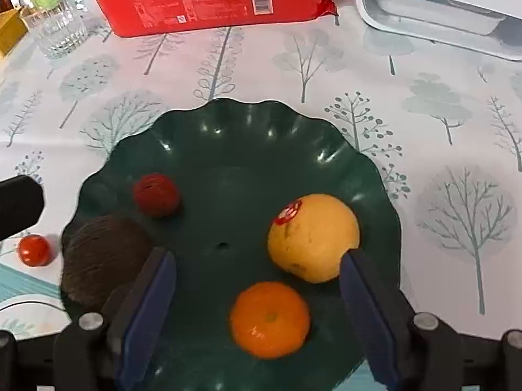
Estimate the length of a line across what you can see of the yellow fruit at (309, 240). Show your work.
Physical size ≈ 5.1 cm
Endpoints: (288, 271), (339, 200)
Apparent size = √((339 - 288)² + (271 - 200)²) = 87 px
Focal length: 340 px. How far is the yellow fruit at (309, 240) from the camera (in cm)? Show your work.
Distance from the camera = focal length × physical size / apparent size = 340 × 5.1 / 87 = 19.9 cm
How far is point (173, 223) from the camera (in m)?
0.243
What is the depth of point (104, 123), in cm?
32.1
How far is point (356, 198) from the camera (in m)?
0.224
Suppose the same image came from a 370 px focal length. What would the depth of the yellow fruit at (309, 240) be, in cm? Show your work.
Distance from the camera = focal length × physical size / apparent size = 370 × 5.1 / 87 = 21.7 cm
